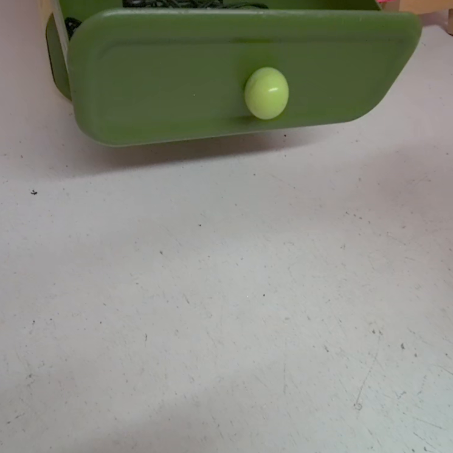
Query: Edge to edge, how wide is the light-green knob at (267, 90)? Answer in a sentence.
Result: For the light-green knob at (267, 90), the width is 0.023 m.
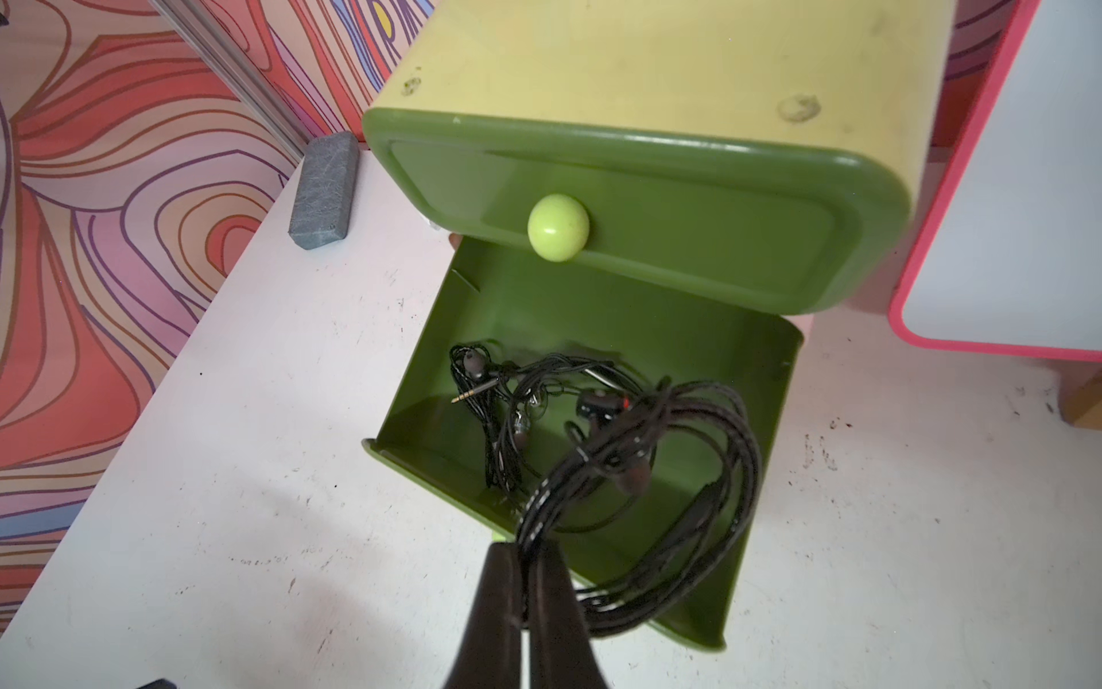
Query: Edge to edge, how wide is the grey block at (327, 180)? Answer in a sentence.
Result: For the grey block at (327, 180), the width is 0.073 m.
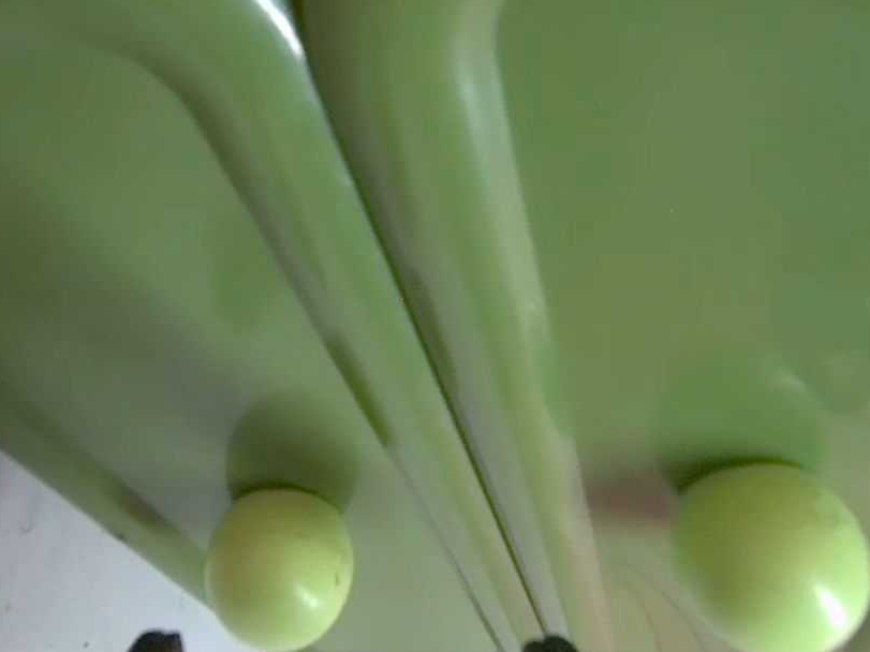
Query: Edge to edge, how wide is the round light-green knob at (767, 542)? Answer in a sentence.
Result: For the round light-green knob at (767, 542), the width is 0.023 m.
